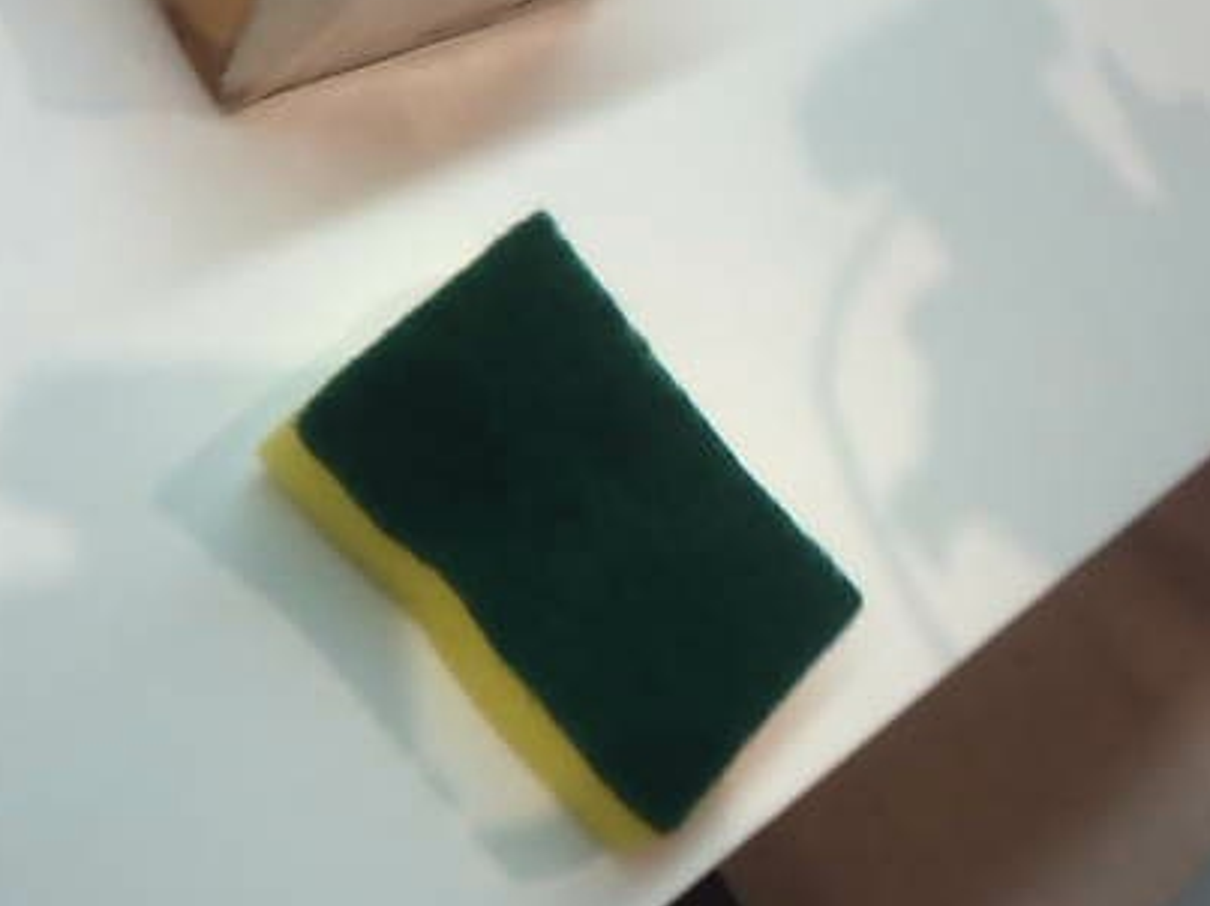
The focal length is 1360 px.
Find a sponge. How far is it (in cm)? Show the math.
Location: (505, 460)
Opposite edges: (395, 328), (745, 736)
Apparent size = sqrt((745 - 395)^2 + (736 - 328)^2) = 538 px
Physical size ≈ 10.1 cm
Distance = focal length * physical size / apparent size = 1360 * 10.1 / 538 = 25.5 cm
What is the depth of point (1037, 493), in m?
0.35
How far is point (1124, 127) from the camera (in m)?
0.39
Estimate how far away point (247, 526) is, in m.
0.26
